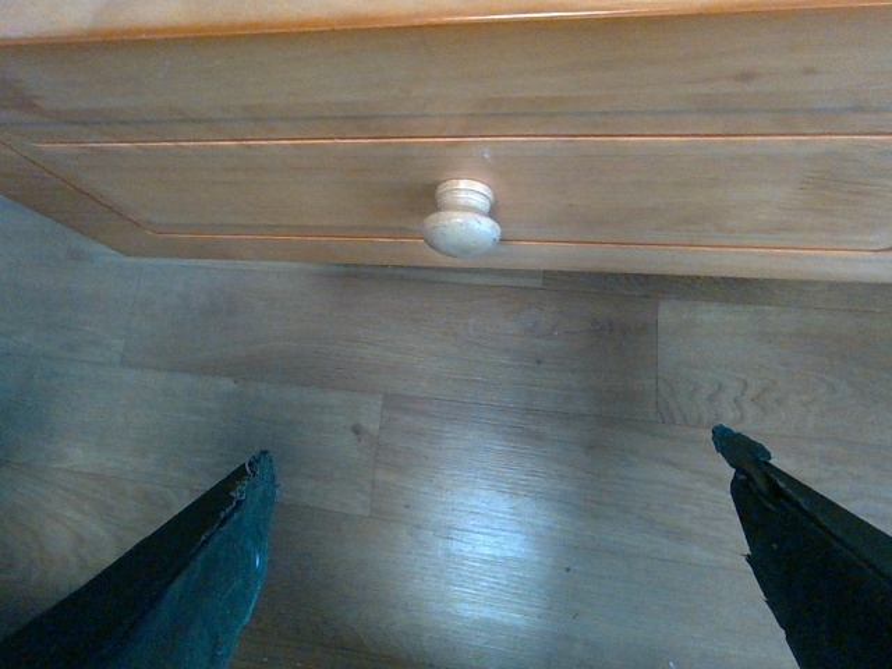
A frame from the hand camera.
From the fingertips, the distance to the round knob near column 460, row 219 comes to nine centimetres.
